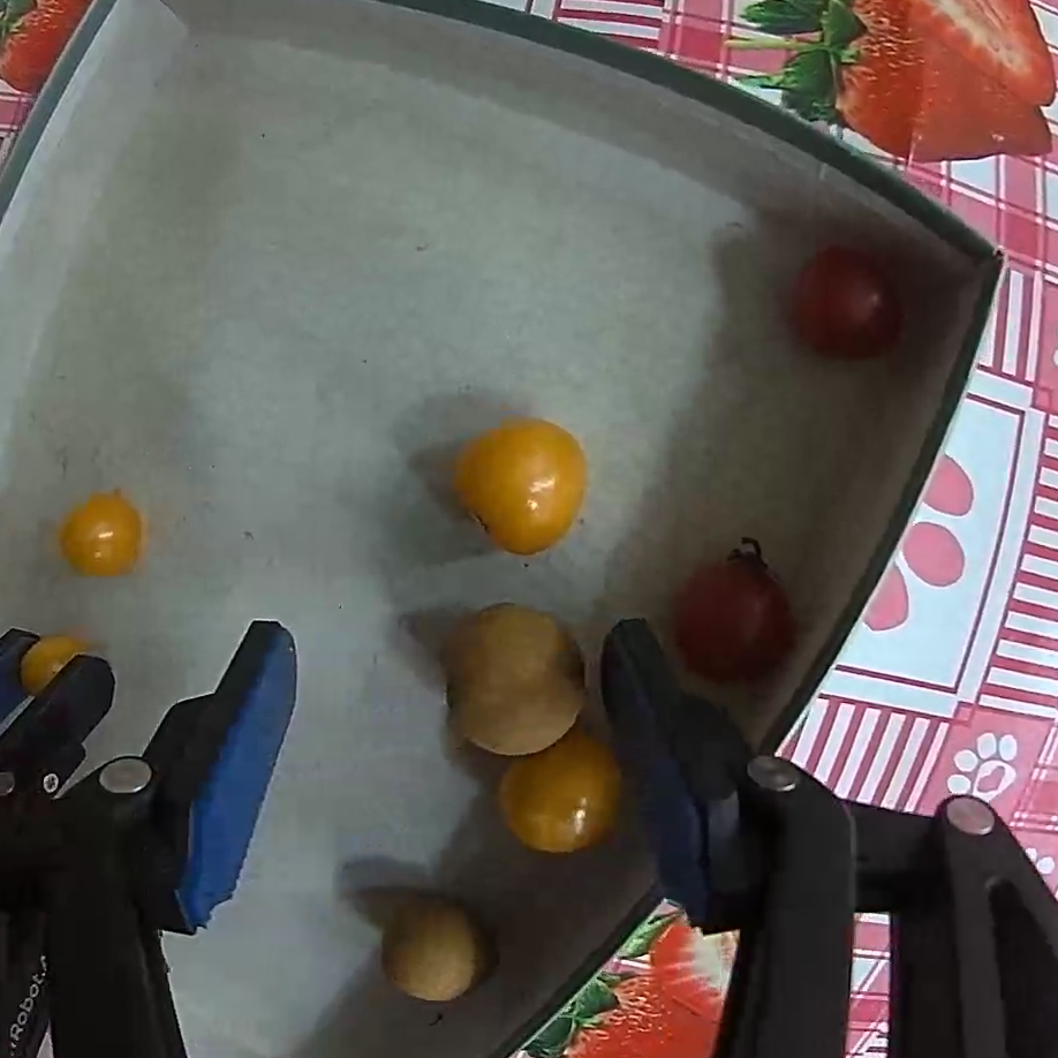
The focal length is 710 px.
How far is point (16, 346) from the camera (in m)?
0.181
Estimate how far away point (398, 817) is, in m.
0.151
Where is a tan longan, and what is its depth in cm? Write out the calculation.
Location: (513, 679)
Edge pixels: (447, 687), (582, 675)
Apparent size = √((582 − 447)² + (687 − 675)²) = 136 px
True size ≈ 2.5 cm
Distance from the camera = focal length × true size ÷ apparent size = 710 × 2.5 ÷ 136 = 13.1 cm
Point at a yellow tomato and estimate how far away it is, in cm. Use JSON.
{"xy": [559, 792], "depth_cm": 12.2}
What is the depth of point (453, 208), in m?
0.147
